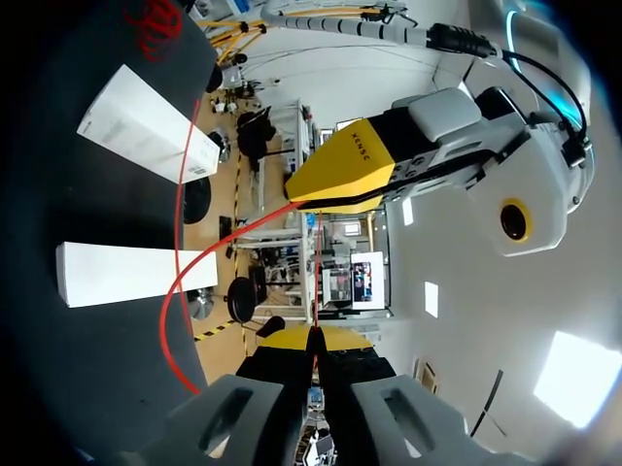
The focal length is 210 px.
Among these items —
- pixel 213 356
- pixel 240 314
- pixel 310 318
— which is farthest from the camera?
pixel 310 318

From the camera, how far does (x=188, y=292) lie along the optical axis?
1.223 metres

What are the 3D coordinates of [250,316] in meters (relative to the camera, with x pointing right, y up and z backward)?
(-0.466, -0.559, -1.320)

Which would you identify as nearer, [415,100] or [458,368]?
[415,100]

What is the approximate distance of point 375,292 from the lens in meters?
2.038

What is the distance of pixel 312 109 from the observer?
288.7 centimetres

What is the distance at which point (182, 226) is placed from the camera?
0.383 m

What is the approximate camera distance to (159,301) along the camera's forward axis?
292 mm

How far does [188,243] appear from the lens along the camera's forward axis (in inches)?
51.32

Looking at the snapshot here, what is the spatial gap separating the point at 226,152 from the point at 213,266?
1.856 meters

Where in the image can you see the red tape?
(220,243)

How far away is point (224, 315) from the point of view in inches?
64.59

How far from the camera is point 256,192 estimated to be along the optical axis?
2515 mm

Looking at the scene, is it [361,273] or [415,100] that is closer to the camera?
[415,100]

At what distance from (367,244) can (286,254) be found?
321.5 cm

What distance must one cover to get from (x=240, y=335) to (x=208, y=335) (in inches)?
21.51

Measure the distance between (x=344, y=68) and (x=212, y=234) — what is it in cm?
256.5

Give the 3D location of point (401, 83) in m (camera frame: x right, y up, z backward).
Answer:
(1.267, 2.280, -2.199)
